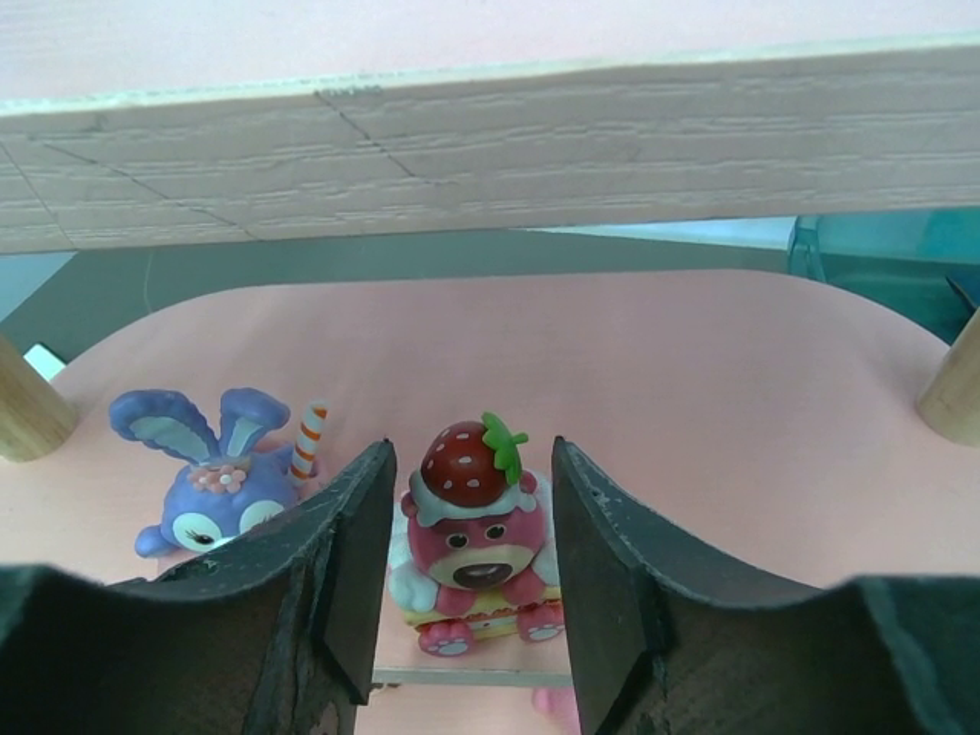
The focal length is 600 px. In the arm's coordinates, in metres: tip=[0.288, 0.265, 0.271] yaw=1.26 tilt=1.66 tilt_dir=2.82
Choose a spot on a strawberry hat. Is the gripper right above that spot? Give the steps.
Strawberry hat: pixel (470, 475)
Spot straight below the gripper: (474, 453)
Error right in the picture ~ -0.001 m
Error up in the picture ~ -0.011 m
Picture right, in the arm's axes = (cos(yaw), sin(yaw)) = (cos(1.26), sin(1.26)) = (0.306, 0.952)
Picture up, in the arm's axes = (-sin(yaw), cos(yaw)) = (-0.952, 0.306)
Move = error right * picture right + error up * picture up = -0.001 * (0.306, 0.952) + (-0.011) * (-0.952, 0.306) = (0.010, -0.004) m
Goal = tip + move = (0.288, 0.265) + (0.010, -0.004) = (0.298, 0.261) m
Length of the move = sqrt(0.010**2 + (-0.004)**2) = 0.011 m
Lined up (within 0.02 m)? 0.011 < 0.02, so yes
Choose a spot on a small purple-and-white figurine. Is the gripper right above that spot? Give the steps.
Small purple-and-white figurine: pixel (233, 486)
Spot straight below the gripper: (474, 453)
Error right in the picture ~ -0.065 m
Error up in the picture ~ -0.002 m
Picture right, in the arm's axes = (cos(yaw), sin(yaw)) = (cos(1.26), sin(1.26)) = (0.306, 0.952)
Picture up, in the arm's axes = (-sin(yaw), cos(yaw)) = (-0.952, 0.306)
Move = error right * picture right + error up * picture up = -0.065 * (0.306, 0.952) + (-0.002) * (-0.952, 0.306) = (-0.018, -0.062) m
Goal = tip + move = (0.288, 0.265) + (-0.018, -0.062) = (0.270, 0.203) m
Length of the move = sqrt((-0.018)**2 + (-0.062)**2) = 0.065 m
Lined up (within 0.02 m)? 0.065 >= 0.02, so no
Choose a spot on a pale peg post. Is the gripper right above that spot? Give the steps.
Pale peg post: pixel (39, 420)
Spot straight below the gripper: (474, 453)
Error right in the picture ~ -0.178 m
Error up in the picture ~ 0.060 m
Picture right, in the arm's axes = (cos(yaw), sin(yaw)) = (cos(1.26), sin(1.26)) = (0.306, 0.952)
Picture up, in the arm's axes = (-sin(yaw), cos(yaw)) = (-0.952, 0.306)
Move = error right * picture right + error up * picture up = -0.178 * (0.306, 0.952) + 0.060 * (-0.952, 0.306) = (-0.112, -0.151) m
Goal = tip + move = (0.288, 0.265) + (-0.112, -0.151) = (0.176, 0.114) m
Length of the move = sqrt((-0.112)**2 + (-0.151)**2) = 0.188 m
Lined up (within 0.02 m)? 0.188 >= 0.02, so no
